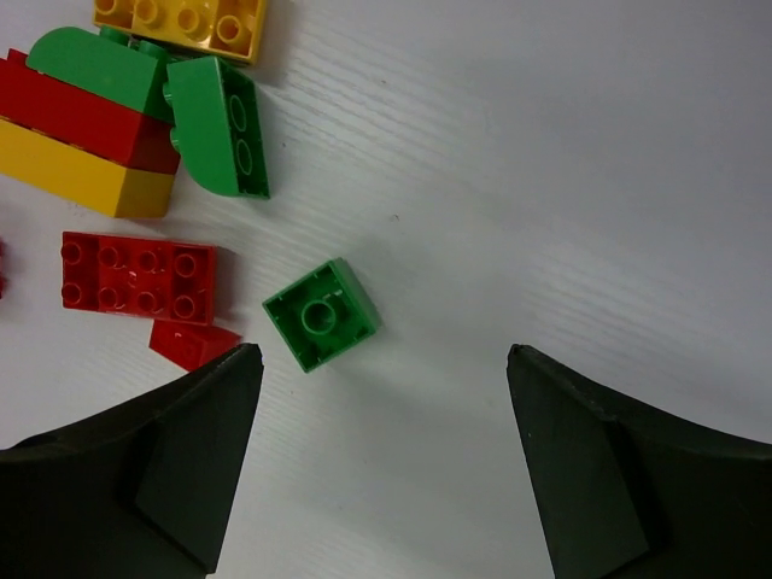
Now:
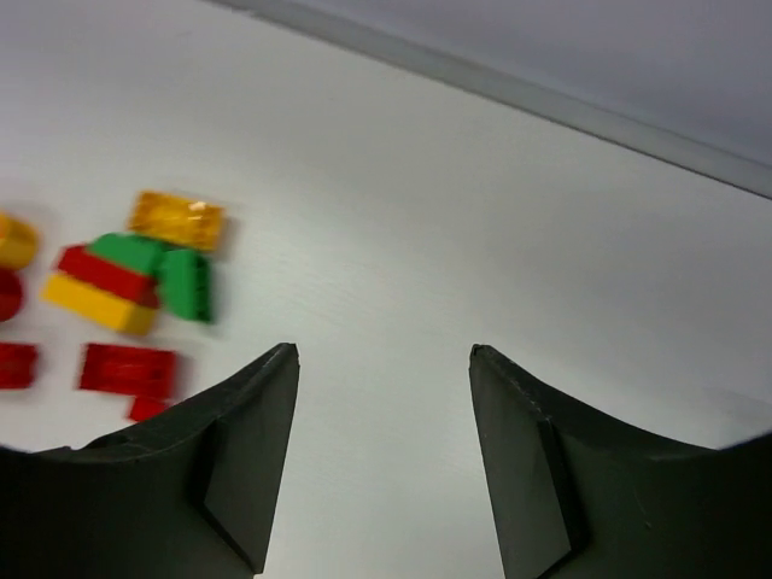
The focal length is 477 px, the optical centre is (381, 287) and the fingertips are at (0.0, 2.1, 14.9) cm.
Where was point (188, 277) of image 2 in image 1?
[216, 113]
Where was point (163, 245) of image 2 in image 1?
[165, 51]
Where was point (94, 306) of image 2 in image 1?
[68, 172]
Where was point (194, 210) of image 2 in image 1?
out of view
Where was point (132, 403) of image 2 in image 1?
[151, 330]
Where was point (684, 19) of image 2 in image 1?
out of view
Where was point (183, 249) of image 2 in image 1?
[202, 58]
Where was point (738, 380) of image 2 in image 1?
out of view
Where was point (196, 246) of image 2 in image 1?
[222, 53]
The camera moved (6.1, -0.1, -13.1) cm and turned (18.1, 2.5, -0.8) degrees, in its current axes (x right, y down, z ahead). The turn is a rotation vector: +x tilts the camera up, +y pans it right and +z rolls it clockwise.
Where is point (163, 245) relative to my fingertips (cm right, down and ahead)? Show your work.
In image 1: (165, 51)
Lens distortion: small
Corrected for the turn = (165, 51) rotated by (-18.1, -2.5, 0.8) degrees = (164, 213)
Shift in y = 213 - 245 = -32 px
Pixels from centre = 213 - 287 = -74 px
Depth = (focal length * move down - pixels from centre * move ahead) / shift = (477 * (-0.1) - (-74) * (-13.1)) / (-32) = (-47.7 - 969.4) / (-32) = -1017.1 / (-32) = 31.8 cm
Right of the camera: about -14.7 cm
Down from the camera: about -2.9 cm
From the fingertips = (right, down, depth) - fingertips = (-14.7, -2.9, 31.8) - (0.0, 2.1, 14.9) = (-14.7, -5.0, 16.9) cm
Would closing now pinch that exact spot? no
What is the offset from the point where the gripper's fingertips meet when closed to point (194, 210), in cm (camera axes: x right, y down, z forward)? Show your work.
In image 1: out of view, so can't triangulate
Depth: about 32.1 cm
Right of the camera = (x - centre x) * depth / focal length = (194 - 381) * 32.1 / 477 = -12.6 cm
Down from the camera = (y - centre y) * depth / focal length = (210 - 287) * 32.1 / 477 = -5.2 cm
From the fingertips = (right, down, depth) - fingertips = (-12.6, -5.2, 32.1) - (0.0, 2.1, 14.9) = (-12.6, -7.3, 17.2) cm
Would closing now pinch that exact spot? no
